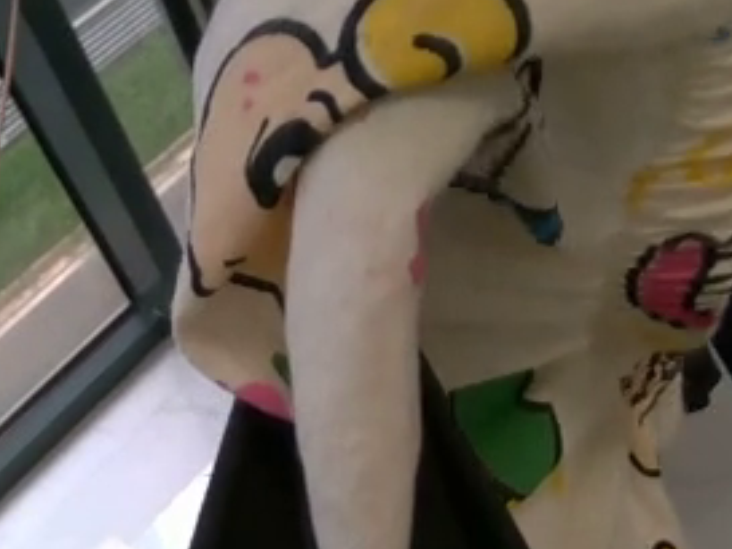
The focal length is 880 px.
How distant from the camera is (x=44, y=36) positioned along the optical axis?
1351 millimetres

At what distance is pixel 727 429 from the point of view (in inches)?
55.52

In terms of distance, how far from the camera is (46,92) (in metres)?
1.432

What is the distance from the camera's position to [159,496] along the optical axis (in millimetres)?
1516

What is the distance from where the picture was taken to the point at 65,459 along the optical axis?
1.616 meters

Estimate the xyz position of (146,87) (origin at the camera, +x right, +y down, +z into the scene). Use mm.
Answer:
(-426, -361, 1675)

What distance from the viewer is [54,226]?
161.3 cm

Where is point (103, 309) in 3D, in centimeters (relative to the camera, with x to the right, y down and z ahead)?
(-54.6, 7.1, 175.9)

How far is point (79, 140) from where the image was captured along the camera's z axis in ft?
4.906

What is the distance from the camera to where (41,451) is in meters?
1.610

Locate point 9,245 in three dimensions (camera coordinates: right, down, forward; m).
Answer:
(-0.654, -0.056, 1.541)

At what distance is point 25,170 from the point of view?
5.029ft
